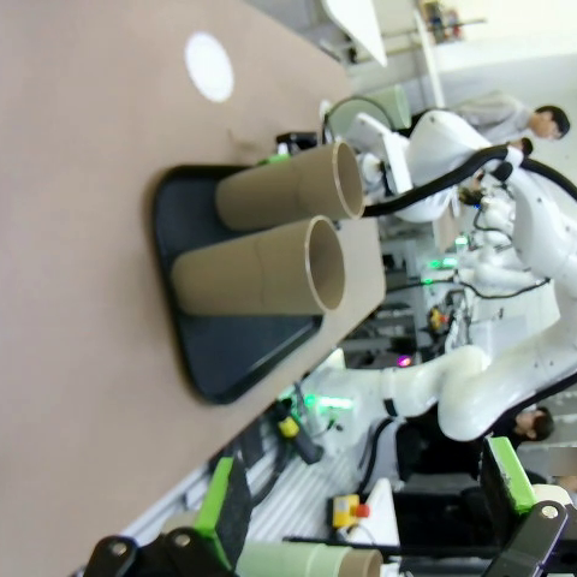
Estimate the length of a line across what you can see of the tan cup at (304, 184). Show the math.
Physical span ≈ 17.0 cm
Edge pixels: (216, 195), (359, 178)
Apparent span = √((359 - 216)² + (195 - 178)²) = 144 px
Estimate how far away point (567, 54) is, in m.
3.235
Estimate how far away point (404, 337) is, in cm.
243.1
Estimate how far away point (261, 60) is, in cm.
62.0
